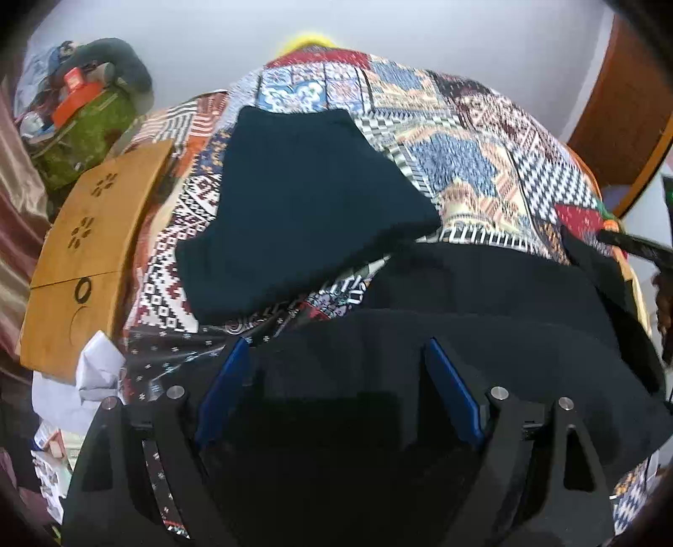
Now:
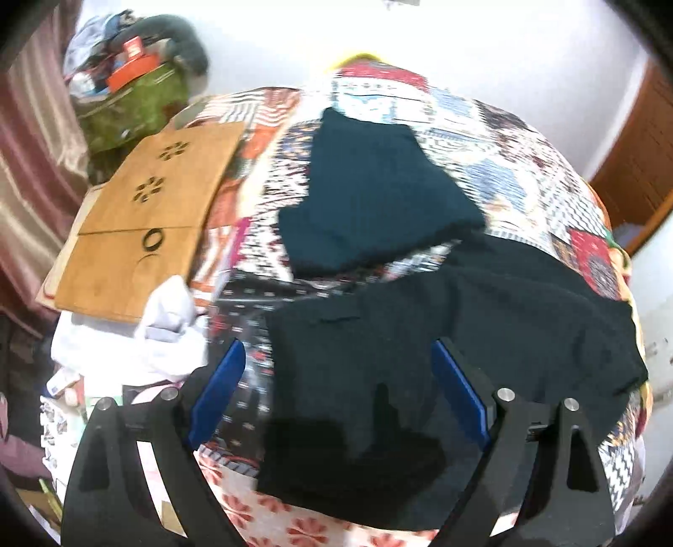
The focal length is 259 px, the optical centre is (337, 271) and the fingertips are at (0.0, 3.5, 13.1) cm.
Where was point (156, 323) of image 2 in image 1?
[88, 385]
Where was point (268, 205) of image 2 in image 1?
[169, 240]
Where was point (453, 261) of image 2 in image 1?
[380, 290]
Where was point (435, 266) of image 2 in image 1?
[362, 296]
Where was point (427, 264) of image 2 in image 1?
[358, 292]
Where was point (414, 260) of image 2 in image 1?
[345, 285]
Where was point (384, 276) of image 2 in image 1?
[305, 310]
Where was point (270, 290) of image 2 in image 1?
[175, 344]
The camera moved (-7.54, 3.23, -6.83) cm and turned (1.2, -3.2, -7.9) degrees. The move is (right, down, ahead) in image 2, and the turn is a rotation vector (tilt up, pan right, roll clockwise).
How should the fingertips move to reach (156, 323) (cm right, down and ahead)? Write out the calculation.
Same point in image 1: (88, 385)
Lens distortion: too large to triangulate
Depth: about 24.8 cm
Right of the camera: about -21.6 cm
Down from the camera: about 6.2 cm
From the fingertips = (right, down, depth) - fingertips = (-21.6, 6.2, 24.8) - (0.0, 3.5, 13.1) = (-21.6, 2.7, 11.7) cm
Would the fingertips close on that exact spot? no
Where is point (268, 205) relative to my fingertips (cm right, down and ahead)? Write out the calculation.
Same point in image 1: (169, 240)
Lens distortion: too large to triangulate
Depth: about 32.1 cm
Right of the camera: about -9.0 cm
Down from the camera: about -8.7 cm
From the fingertips = (right, down, depth) - fingertips = (-9.0, -8.7, 32.1) - (0.0, 3.5, 13.1) = (-9.0, -12.2, 19.0) cm
Would the fingertips close on that exact spot? no
